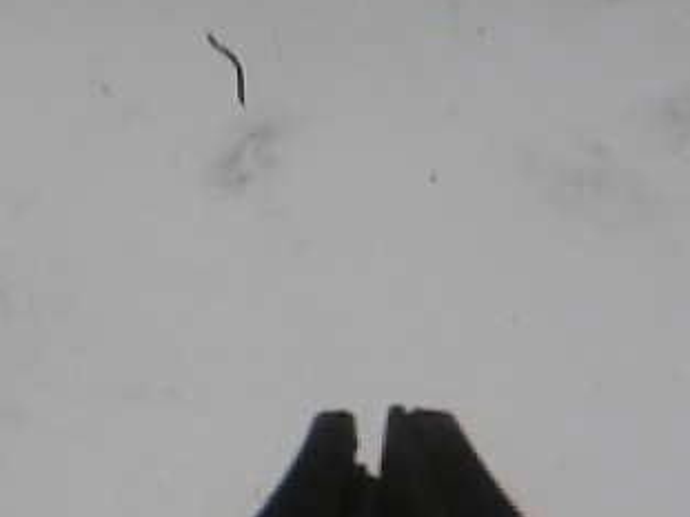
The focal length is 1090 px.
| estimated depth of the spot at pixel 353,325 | 0.374 meters. |
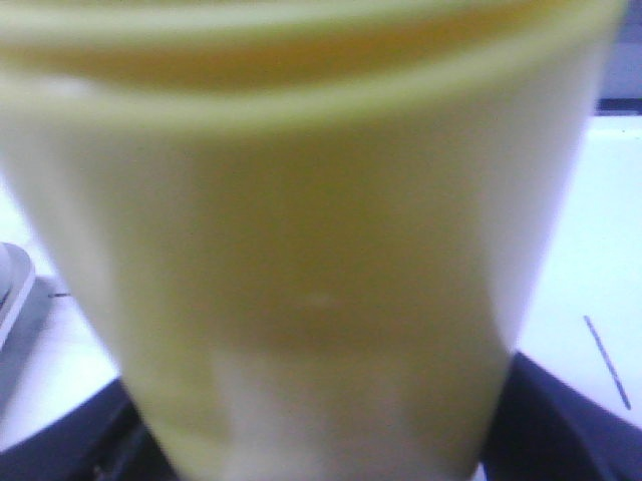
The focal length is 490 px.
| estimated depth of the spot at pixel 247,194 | 0.080 meters. |
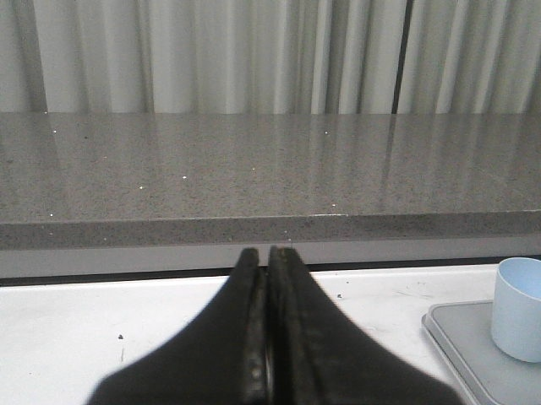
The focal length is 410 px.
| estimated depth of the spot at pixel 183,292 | 0.574 meters. |
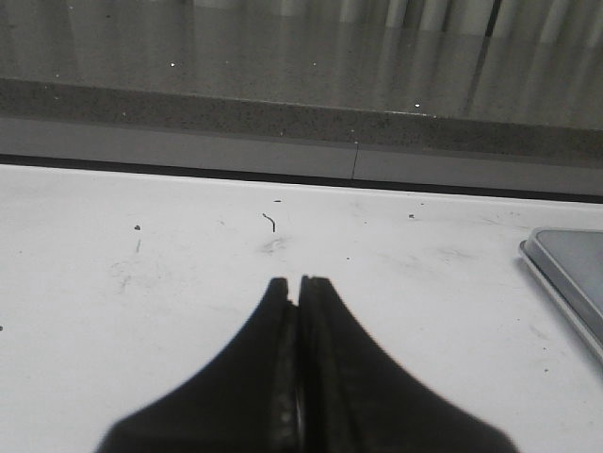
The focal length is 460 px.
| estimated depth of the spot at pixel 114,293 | 0.356 meters. |
